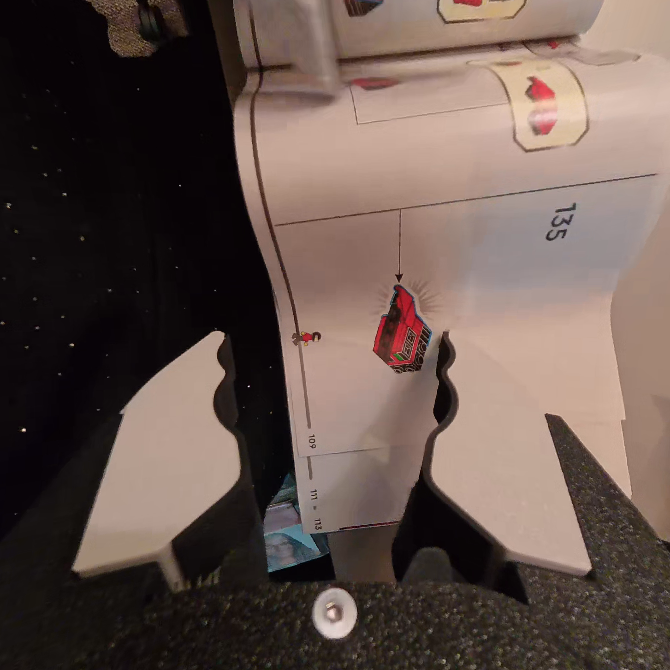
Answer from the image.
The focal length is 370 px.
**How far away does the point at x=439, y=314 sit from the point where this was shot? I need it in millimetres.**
Approximately 140 millimetres.

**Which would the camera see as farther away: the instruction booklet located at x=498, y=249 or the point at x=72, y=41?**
The point at x=72, y=41.

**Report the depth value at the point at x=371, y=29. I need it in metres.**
Approximately 0.137 metres.

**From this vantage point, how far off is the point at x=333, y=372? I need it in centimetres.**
Approximately 14.4 centimetres.

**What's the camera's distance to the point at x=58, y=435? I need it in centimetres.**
Approximately 12.1 centimetres.

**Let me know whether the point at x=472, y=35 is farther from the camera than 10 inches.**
No.

